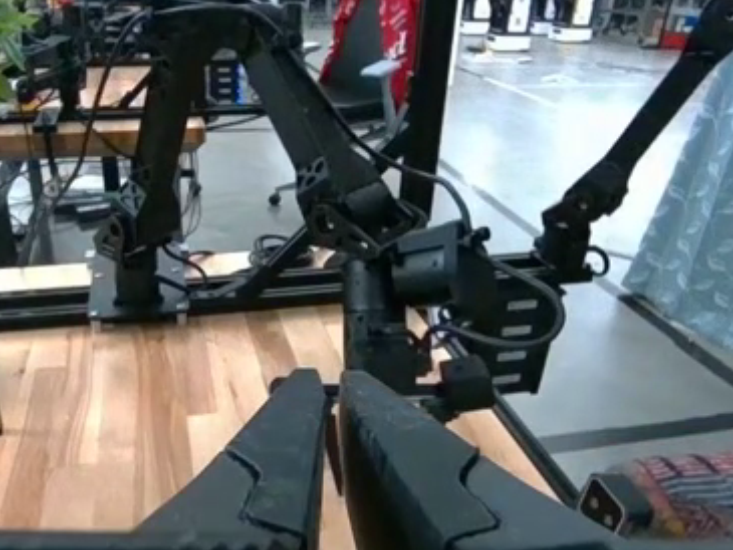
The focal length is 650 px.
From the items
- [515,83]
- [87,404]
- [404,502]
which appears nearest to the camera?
[404,502]

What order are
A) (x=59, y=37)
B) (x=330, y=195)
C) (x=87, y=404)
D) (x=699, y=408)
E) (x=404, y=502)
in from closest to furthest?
1. (x=404, y=502)
2. (x=330, y=195)
3. (x=87, y=404)
4. (x=59, y=37)
5. (x=699, y=408)

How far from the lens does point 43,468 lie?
0.561 metres

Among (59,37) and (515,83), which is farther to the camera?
(515,83)

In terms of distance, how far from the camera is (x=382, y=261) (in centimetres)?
55.5

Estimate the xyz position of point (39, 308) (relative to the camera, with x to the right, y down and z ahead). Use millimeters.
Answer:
(-434, 43, 808)

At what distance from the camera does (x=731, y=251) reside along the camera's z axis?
230.4 cm

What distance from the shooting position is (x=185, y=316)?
2.702 feet

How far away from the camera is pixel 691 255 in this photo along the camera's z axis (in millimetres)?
2409

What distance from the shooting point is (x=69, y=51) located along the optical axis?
1597mm

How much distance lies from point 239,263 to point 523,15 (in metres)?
5.056

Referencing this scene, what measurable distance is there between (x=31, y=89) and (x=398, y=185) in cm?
113.2

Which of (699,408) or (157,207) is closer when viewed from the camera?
(157,207)

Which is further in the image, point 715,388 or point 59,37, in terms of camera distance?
point 715,388

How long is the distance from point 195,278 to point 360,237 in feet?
1.420

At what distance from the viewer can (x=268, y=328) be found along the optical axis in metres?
0.828

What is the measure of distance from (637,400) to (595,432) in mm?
249

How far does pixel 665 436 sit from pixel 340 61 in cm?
303.9

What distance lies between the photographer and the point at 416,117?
0.829m

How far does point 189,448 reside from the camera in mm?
606

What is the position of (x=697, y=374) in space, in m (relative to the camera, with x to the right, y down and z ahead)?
(1.068, 0.329, 2.282)

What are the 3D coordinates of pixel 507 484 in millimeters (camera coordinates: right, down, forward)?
(14, 22, 69)

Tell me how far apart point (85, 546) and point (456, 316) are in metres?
0.531
